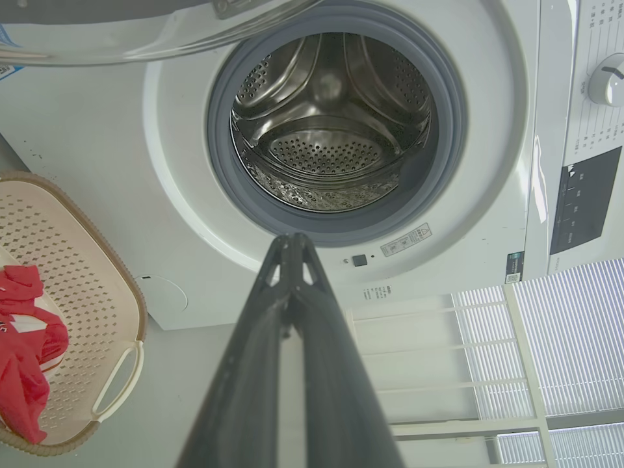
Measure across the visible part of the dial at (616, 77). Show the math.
Physical span ≈ 5.8 cm
Edge pixels: (611, 106), (622, 53)
Span in the image = √((622 − 611)² + (106 − 53)²) = 54 px
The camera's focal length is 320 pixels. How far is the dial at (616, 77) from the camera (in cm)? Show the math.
Distance = focal length × physical span ÷ span in the image = 320 × 5.8 ÷ 54 = 34.4 cm
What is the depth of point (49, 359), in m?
0.453
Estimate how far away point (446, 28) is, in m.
0.349
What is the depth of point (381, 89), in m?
0.736
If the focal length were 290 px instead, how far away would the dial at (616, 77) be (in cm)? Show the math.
Distance = focal length × physical span ÷ span in the image = 290 × 5.8 ÷ 54 = 31.1 cm
